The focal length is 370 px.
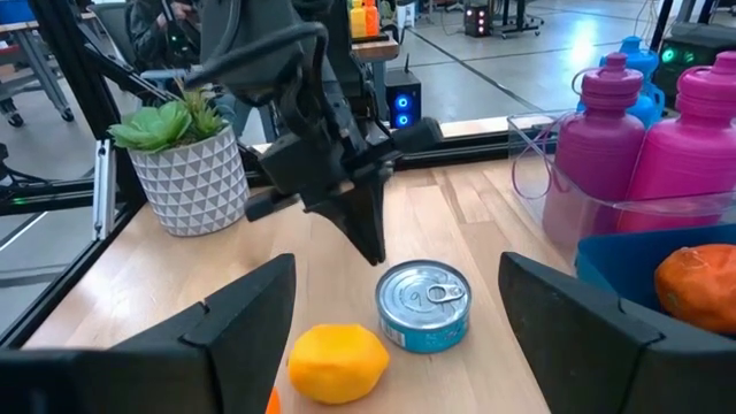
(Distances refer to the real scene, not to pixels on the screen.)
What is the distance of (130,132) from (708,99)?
572mm

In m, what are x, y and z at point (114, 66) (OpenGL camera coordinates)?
(-0.348, 0.190, -0.511)

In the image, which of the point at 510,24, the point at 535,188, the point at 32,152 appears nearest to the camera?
the point at 535,188

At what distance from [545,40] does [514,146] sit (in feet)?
17.47

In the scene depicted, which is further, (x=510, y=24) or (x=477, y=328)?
(x=510, y=24)

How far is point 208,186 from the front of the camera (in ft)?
1.57

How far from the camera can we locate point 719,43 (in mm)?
2457

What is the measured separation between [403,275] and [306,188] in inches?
5.71

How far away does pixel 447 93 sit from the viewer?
3.51 m

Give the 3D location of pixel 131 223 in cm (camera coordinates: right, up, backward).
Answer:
(-35.1, -3.0, -55.6)

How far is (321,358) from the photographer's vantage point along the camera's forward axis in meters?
0.27

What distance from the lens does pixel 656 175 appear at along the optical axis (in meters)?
0.33

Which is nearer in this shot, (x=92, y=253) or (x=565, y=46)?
(x=92, y=253)

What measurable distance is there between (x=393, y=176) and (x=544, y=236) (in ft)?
0.81

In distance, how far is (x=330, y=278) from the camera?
410 mm

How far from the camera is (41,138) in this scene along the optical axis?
3489 mm

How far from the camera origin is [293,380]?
0.28m
